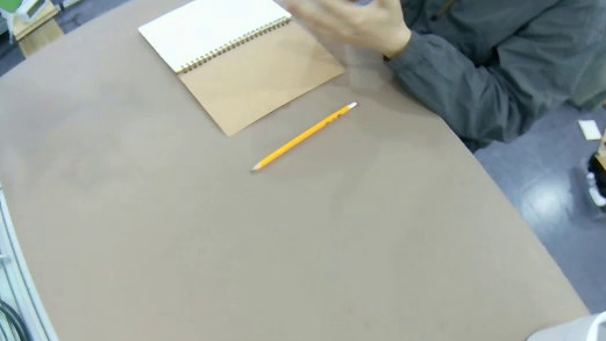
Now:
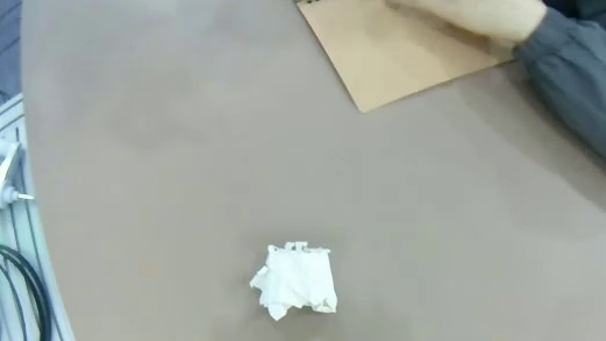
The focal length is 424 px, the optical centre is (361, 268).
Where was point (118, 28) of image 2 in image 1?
[58, 113]
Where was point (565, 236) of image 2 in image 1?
[396, 187]
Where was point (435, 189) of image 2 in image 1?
[287, 175]
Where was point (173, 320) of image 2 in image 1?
[120, 296]
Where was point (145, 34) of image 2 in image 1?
[79, 114]
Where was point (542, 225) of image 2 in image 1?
[374, 182]
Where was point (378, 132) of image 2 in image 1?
[242, 147]
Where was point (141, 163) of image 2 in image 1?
[87, 198]
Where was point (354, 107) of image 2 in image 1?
[223, 135]
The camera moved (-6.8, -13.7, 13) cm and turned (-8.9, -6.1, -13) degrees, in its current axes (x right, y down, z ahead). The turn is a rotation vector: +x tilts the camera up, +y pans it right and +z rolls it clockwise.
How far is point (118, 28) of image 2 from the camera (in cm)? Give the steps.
Match in image 1: (58, 113)
Lens distortion: too large to triangulate
Depth by eye ≈ 33.6 cm
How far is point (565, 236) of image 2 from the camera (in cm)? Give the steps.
Match in image 1: (396, 187)
Lens distortion: too large to triangulate
Depth by eye ≈ 38.4 cm
